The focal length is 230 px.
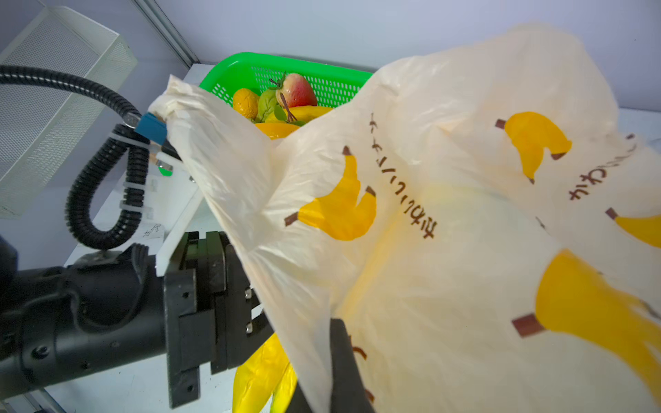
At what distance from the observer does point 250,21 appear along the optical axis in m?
0.486

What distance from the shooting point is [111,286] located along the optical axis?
0.123 metres

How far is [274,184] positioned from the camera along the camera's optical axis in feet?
0.488

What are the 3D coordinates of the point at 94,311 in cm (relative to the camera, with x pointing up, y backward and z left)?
(-5.3, -11.6, 11.7)

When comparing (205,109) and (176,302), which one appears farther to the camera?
(205,109)

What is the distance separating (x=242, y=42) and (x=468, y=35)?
1.529 feet

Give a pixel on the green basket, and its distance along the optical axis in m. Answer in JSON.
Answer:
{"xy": [250, 68], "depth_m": 0.454}

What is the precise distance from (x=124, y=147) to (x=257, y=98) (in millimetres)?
366

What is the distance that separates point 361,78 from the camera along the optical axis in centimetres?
35.9

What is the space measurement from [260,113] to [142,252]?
1.181 ft

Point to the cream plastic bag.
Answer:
(429, 250)

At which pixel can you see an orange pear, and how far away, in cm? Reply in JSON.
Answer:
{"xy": [246, 102], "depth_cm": 45.1}

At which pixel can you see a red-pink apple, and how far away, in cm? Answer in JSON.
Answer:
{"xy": [297, 89], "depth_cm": 38.6}

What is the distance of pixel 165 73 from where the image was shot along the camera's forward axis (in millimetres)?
615

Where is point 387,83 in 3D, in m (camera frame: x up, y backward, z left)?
(0.088, -0.186, -0.049)

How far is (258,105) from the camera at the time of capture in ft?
1.444

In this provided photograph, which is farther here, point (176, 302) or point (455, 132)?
point (455, 132)

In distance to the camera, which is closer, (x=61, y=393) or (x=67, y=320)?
(x=67, y=320)

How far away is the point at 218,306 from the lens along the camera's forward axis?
5.05 inches

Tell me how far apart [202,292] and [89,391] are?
482 mm

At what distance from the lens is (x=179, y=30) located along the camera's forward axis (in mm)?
587
